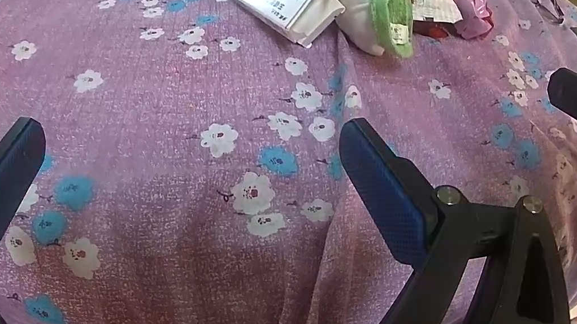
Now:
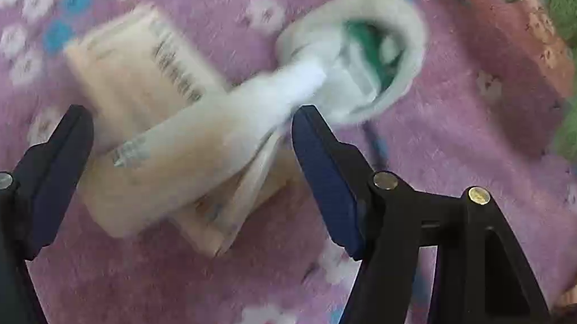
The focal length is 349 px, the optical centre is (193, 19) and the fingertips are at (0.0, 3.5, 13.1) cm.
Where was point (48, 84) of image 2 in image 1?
[163, 20]
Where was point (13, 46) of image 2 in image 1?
[149, 3]
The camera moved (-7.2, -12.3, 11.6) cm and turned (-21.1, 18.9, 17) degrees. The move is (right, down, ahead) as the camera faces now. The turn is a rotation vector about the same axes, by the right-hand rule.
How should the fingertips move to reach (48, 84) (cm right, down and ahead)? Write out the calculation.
Match in image 1: (163, 20)
Lens distortion: large, but it has little effect on this depth
Without the rotation = (163, 20) rotated by (21.1, -18.9, -17) degrees = (14, -90)
Shift in y = -90 - 84 = -174 px
Pixels from centre = -90 - 19 = -109 px
Depth = (focal length * move down - pixels from centre * move ahead) / shift = (349 * (-12.3) - (-109) * 11.6) / (-174) = (-4292.7 - (-1264.4)) / (-174) = -3028.3 / (-174) = 17.4 cm
Right of the camera: about -7.8 cm
Down from the camera: about 3.5 cm
Offset = (right, down, depth) - fingertips = (-7.8, 3.5, 17.4) - (0.0, 3.5, 13.1) = (-7.8, 0.0, 4.3) cm
Between the fingers? no
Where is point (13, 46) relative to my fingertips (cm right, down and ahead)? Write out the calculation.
Match in image 1: (149, 3)
Lens distortion: large, but it has little effect on this depth
Without the rotation = (149, 3) rotated by (21.1, -18.9, -17) degrees = (-13, -107)
Shift in y = -107 - 46 = -153 px
Pixels from centre = -107 - 19 = -126 px
Depth = (focal length * move down - pixels from centre * move ahead) / shift = (349 * (-12.3) - (-126) * 11.6) / (-153) = (-4292.7 - (-1461.6)) / (-153) = -2831.1 / (-153) = 18.5 cm
Right of the camera: about -10.6 cm
Down from the camera: about 1.5 cm
Offset = (right, down, depth) - fingertips = (-10.6, 1.5, 18.5) - (0.0, 3.5, 13.1) = (-10.6, -2.0, 5.4) cm
Between the fingers? no
